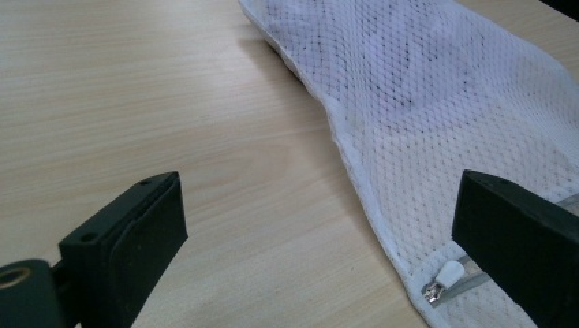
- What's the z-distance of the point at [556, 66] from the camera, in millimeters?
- 276 mm, roughly.
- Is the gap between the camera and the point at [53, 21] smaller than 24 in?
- yes
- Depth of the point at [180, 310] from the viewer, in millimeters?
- It's roughly 140 mm from the lens.
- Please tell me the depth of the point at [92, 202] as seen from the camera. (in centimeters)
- About 16.5 cm from the camera.
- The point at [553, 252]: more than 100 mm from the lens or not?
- no
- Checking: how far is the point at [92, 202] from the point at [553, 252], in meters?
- Straight line: 0.196 m.
